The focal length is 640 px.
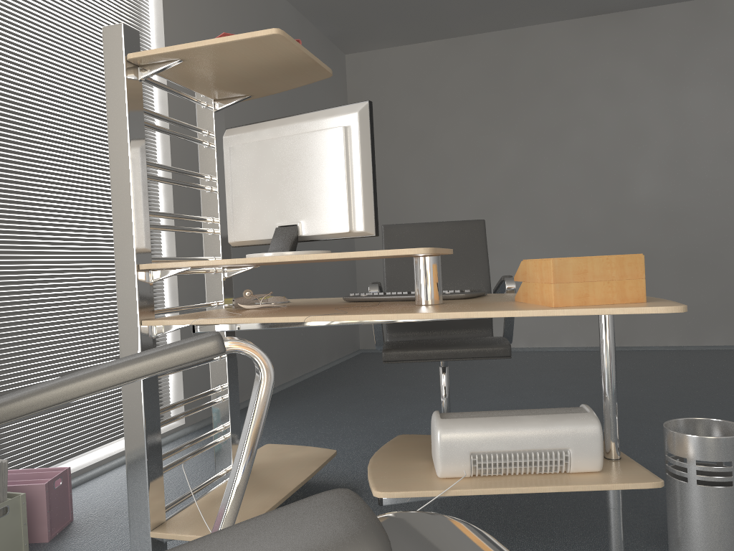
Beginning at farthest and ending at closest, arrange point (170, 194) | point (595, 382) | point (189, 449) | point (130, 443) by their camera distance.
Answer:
1. point (595, 382)
2. point (170, 194)
3. point (189, 449)
4. point (130, 443)

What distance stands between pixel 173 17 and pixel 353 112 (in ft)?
7.46

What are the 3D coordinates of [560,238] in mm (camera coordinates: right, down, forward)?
(1767, -338, 5814)

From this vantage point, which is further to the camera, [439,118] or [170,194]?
[439,118]

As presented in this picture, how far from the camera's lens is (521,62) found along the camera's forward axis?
587 cm

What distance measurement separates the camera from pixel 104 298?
2993mm

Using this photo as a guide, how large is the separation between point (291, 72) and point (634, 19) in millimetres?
4736

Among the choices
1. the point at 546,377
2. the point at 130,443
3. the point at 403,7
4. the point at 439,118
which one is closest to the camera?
the point at 130,443

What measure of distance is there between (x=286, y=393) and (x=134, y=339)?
8.92 ft

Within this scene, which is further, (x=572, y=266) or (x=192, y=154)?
(x=192, y=154)

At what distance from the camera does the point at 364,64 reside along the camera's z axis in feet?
20.7

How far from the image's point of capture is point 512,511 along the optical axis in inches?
84.5

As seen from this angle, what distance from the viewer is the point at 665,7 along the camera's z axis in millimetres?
5504

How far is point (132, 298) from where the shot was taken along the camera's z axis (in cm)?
179

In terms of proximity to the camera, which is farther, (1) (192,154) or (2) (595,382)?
(2) (595,382)

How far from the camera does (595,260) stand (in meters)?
1.50

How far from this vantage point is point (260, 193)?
6.19 feet

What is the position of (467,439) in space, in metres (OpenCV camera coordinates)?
(0.26, 0.42, 1.65)

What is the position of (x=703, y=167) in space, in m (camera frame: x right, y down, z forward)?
(2.89, -0.93, 5.45)

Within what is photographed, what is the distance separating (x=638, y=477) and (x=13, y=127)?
254 cm

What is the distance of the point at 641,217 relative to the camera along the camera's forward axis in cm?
561

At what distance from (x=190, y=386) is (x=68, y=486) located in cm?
127

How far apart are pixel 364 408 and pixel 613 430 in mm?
2221
